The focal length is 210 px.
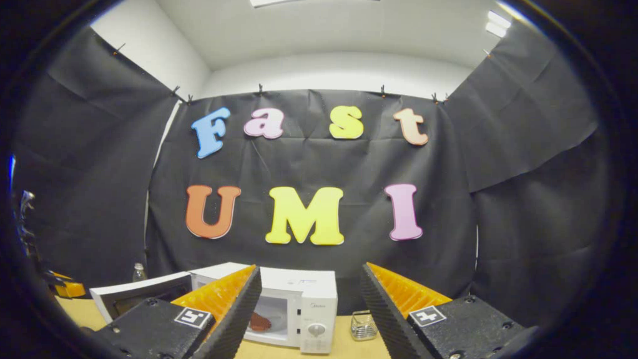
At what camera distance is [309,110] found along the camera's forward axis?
114.3 centimetres

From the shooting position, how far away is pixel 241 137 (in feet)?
3.406

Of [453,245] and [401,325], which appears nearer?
[401,325]

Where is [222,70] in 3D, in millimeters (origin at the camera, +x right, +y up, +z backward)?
(-1195, 1607, -2000)

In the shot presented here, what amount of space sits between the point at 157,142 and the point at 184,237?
69.9 cm

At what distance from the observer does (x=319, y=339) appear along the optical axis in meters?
0.344

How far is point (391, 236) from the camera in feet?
2.820

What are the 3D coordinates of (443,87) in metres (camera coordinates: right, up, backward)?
(1.388, 1.158, -1.666)

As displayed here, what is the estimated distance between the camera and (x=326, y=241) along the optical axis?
0.853m

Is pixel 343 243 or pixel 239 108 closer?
pixel 343 243

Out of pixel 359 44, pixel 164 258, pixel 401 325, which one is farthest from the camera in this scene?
pixel 359 44

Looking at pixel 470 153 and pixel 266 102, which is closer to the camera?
pixel 470 153

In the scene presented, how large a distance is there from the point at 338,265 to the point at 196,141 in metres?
1.065

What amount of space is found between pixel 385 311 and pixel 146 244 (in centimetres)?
116.5

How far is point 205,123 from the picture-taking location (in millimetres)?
1034

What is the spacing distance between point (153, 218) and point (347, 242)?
98.2cm

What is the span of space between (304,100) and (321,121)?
0.707 feet

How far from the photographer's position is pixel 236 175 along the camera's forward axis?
3.132 ft

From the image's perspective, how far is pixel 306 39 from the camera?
1.807 metres

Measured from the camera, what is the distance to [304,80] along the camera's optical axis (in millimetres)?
1732

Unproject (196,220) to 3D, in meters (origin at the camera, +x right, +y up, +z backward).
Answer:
(-0.589, -0.222, -0.818)

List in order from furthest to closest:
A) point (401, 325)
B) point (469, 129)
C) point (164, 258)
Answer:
point (469, 129)
point (164, 258)
point (401, 325)

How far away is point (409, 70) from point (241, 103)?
185.5 cm
